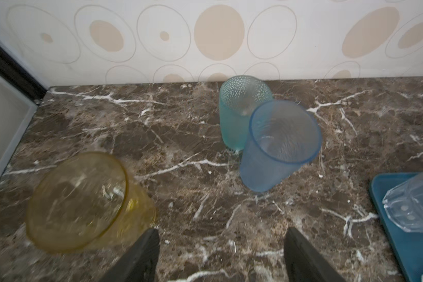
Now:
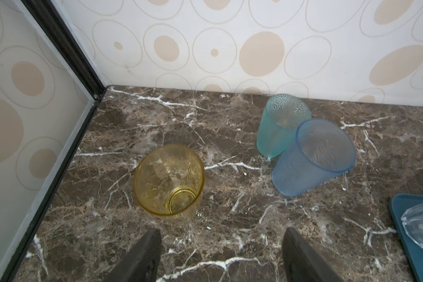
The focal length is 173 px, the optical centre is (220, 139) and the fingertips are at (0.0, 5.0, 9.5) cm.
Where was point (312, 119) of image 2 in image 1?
[270, 102]
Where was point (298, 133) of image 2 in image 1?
[254, 120]
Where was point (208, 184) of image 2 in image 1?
[166, 189]
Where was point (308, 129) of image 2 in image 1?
[268, 114]
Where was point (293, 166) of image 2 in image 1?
[252, 159]
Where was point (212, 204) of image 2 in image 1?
[171, 213]
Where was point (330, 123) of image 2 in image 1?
[292, 104]
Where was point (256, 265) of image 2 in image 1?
[223, 278]
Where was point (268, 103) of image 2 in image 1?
[223, 88]
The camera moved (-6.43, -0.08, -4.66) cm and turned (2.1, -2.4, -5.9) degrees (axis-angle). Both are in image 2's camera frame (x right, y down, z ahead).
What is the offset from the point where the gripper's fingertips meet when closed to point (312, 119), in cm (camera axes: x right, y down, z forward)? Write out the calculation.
In image 1: (270, 102)
Lens distortion: small
Corrected for the turn = (270, 102) rotated by (-2.1, 2.4, 5.9) degrees = (281, 114)
Shift in x = 281 - 312 = -31 px
Pixels from centre = 281 - 220 = 61 px
Depth = (focal length × move right - pixels from centre × move ahead) / shift = (173 × (-6.43) - 61 × (-4.66)) / (-31) = (-1112.39 - (-284.26)) / (-31) = -828.13 / (-31) = 26.7 cm
Right of the camera ≈ 14.3 cm
Down from the camera ≈ -2.9 cm
Offset = (right, down, depth) - fingertips = (14.3, -2.9, 26.7) - (0.0, 5.0, 9.5) = (14.3, -7.9, 17.2) cm
Would closing now pinch that exact spot? no
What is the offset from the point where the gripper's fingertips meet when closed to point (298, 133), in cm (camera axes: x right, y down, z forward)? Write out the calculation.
In image 1: (254, 120)
Lens distortion: small
Corrected for the turn = (254, 120) rotated by (-2.1, 2.4, 5.9) degrees = (263, 130)
Shift in x = 263 - 298 = -35 px
Pixels from centre = 263 - 220 = 43 px
Depth = (focal length × move right - pixels from centre × move ahead) / shift = (173 × (-6.43) - 43 × (-4.66)) / (-35) = (-1112.39 - (-200.38)) / (-35) = -912.01 / (-35) = 26.1 cm
Right of the camera = (x - centre x) × depth / focal length = (298 - 220) × 26.1 / 173 = 11.8 cm
Down from the camera = (y - centre y) × depth / focal length = (133 - 139) × 26.1 / 173 = -0.9 cm
Offset = (right, down, depth) - fingertips = (11.8, -0.9, 26.1) - (0.0, 5.0, 9.5) = (11.8, -5.9, 16.6) cm
Would closing now pinch that exact spot? no
